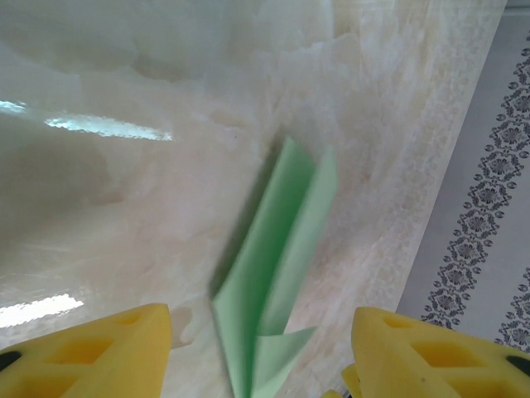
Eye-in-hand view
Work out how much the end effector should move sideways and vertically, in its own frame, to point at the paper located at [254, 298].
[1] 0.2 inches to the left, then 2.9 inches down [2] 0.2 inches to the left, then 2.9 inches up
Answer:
[1] 0.2 inches to the left, then 2.9 inches down
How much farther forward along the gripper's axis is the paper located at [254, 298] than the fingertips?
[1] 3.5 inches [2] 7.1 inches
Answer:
[1] 3.5 inches
